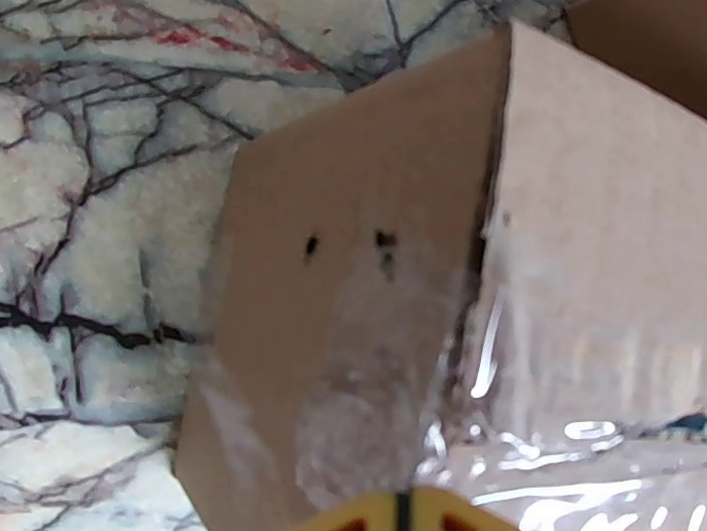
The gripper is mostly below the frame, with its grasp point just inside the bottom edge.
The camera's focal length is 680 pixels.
> To point the jaws dead-on at the box at pixel column 527, row 280, how much should they move horizontally and vertically in the gripper frame, in cm? Use a full sentence.
Move 2.7 cm right and 2.0 cm up to align with the box at pixel column 527, row 280.
> What's the approach distance from the fingertips to the box at pixel column 527, row 280, in cm? Tell me briefly.
Approx. 2.6 cm.
